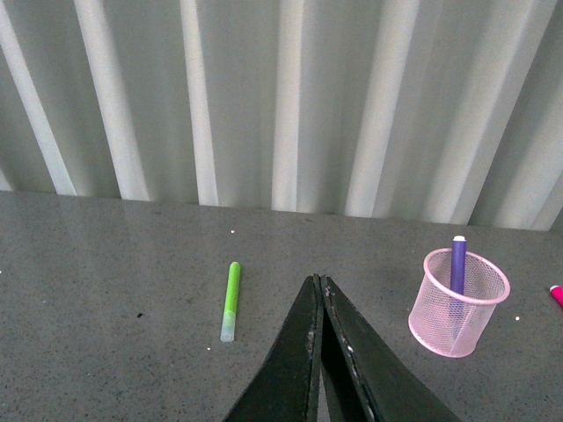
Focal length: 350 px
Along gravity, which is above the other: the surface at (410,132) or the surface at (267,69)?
The surface at (267,69)
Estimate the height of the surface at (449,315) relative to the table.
Roughly 2.5 inches
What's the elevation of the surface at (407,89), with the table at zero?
Roughly 9.6 inches
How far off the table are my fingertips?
Roughly 10.7 inches
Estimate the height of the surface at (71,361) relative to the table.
Roughly 0.0 inches
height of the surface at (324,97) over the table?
Roughly 8.6 inches
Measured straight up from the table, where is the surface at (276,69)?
Roughly 10.1 inches
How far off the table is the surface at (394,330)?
Roughly 0.0 inches
